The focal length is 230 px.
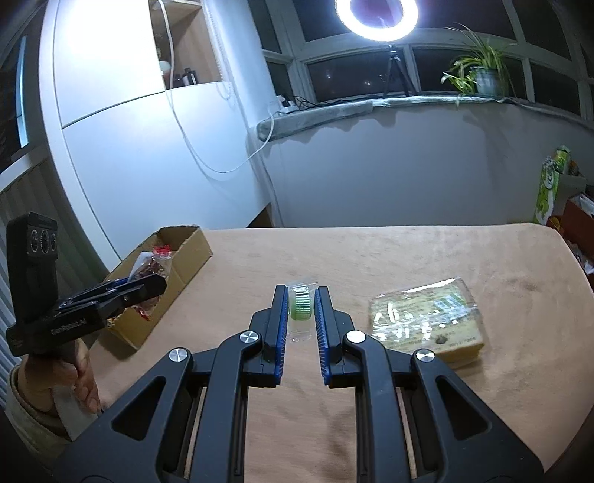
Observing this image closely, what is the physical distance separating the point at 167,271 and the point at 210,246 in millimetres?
294

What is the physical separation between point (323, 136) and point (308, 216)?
0.322m

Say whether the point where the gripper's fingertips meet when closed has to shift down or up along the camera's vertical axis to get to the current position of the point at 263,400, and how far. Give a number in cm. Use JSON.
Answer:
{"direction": "down", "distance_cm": 12.1}

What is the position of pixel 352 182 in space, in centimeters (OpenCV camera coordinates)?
(18.7, -18.0, 75.3)

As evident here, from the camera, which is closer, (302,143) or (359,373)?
(359,373)

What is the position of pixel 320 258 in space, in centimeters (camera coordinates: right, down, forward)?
(3.5, 3.4, 34.2)

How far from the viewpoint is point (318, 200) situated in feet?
2.767

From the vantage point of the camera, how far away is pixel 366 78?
1122 mm

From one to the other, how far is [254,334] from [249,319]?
0.210 metres

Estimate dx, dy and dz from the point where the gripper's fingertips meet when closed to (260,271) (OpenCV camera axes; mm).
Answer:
(-59, 19, 224)

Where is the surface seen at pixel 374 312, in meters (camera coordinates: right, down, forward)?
(0.069, 0.070, 0.193)

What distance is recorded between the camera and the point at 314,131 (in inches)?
27.71

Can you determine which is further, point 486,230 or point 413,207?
point 413,207

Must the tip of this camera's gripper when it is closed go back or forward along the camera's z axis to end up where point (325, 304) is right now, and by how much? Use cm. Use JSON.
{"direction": "back", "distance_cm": 2.6}

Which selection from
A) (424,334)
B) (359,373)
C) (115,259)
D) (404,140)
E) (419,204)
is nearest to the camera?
(359,373)

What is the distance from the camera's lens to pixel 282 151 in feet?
2.574

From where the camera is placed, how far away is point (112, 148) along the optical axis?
1.130 ft

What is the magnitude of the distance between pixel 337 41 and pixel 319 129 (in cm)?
89.8

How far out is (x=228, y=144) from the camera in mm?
694

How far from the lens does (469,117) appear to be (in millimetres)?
480

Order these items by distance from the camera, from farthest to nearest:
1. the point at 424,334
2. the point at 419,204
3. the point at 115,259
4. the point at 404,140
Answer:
the point at 419,204 > the point at 404,140 > the point at 115,259 > the point at 424,334

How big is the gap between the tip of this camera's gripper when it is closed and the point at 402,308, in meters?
0.112

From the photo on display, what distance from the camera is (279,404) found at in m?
0.170

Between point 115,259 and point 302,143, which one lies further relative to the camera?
point 302,143

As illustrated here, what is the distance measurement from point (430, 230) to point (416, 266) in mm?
89

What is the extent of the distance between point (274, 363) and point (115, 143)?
1.758 feet

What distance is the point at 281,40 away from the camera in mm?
1049
